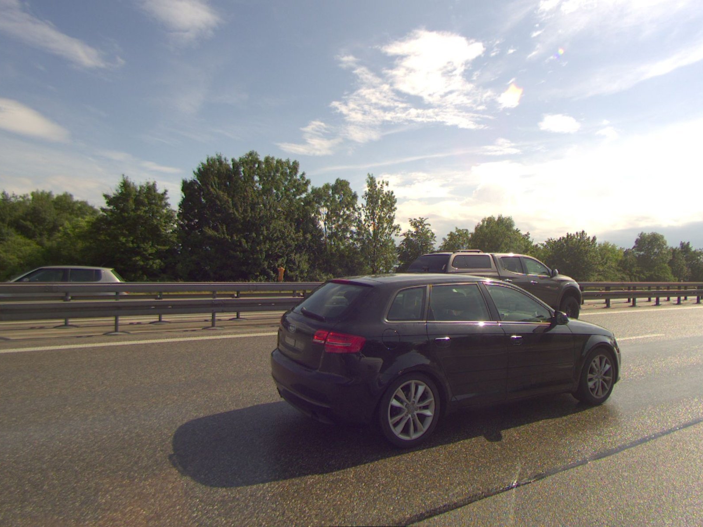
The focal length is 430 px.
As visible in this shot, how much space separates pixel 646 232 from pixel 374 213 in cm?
5264

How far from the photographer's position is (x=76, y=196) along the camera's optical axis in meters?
62.4

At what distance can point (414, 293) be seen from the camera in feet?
14.1

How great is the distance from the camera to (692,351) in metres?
7.57

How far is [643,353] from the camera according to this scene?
729 centimetres

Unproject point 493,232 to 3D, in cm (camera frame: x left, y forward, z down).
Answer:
(-1654, 4983, -352)

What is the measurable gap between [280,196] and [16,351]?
1380 inches

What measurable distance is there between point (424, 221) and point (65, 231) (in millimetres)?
39510

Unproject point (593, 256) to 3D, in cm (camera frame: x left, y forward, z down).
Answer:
(-3141, 5485, -94)

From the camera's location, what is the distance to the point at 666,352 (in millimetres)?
7278

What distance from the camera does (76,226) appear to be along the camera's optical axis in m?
32.9

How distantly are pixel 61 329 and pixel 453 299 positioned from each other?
908 cm

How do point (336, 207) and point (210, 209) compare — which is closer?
point (210, 209)

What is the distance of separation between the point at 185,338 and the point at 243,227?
2765 centimetres

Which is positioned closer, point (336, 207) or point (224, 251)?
point (224, 251)

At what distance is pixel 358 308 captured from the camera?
3.76 metres

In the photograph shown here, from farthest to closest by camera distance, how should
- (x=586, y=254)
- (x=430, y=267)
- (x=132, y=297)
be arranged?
1. (x=586, y=254)
2. (x=132, y=297)
3. (x=430, y=267)

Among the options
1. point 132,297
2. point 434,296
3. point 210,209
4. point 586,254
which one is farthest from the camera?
point 586,254

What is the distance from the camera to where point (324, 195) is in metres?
45.8

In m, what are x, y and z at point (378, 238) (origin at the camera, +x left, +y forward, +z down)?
(-2.64, 41.56, -2.31)

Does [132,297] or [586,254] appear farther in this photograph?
[586,254]

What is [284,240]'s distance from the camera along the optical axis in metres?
36.0

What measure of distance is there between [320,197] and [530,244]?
38.0 m
